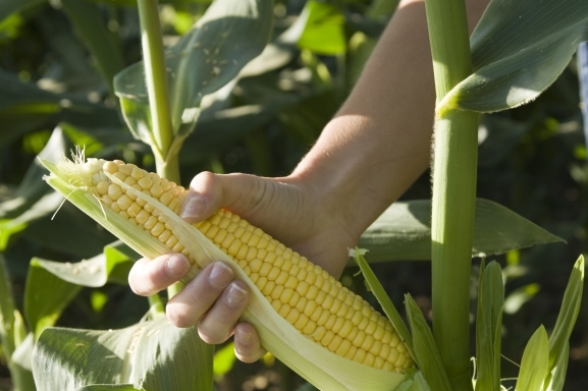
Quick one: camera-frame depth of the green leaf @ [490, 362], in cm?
63.7 cm
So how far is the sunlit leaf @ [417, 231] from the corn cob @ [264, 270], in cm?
17.0 cm
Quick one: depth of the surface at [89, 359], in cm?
70.8 cm
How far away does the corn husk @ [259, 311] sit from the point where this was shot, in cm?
64.3 cm
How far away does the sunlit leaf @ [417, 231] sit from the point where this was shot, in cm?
78.7 cm
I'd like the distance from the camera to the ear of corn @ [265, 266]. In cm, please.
64.0 cm
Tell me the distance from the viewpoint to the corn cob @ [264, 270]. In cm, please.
64.0 cm
